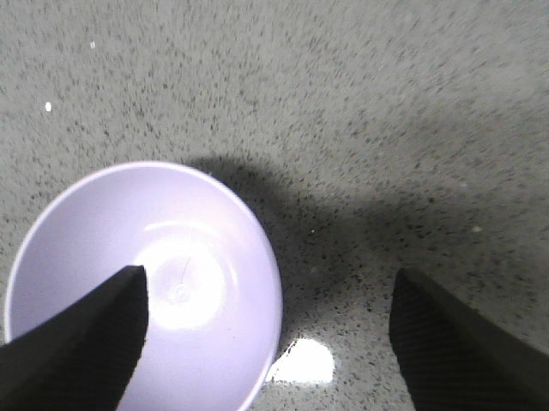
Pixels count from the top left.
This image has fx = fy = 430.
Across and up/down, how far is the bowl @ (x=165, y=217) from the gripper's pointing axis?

59 millimeters left, 26 millimeters down

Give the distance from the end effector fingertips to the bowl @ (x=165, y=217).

131 millimeters

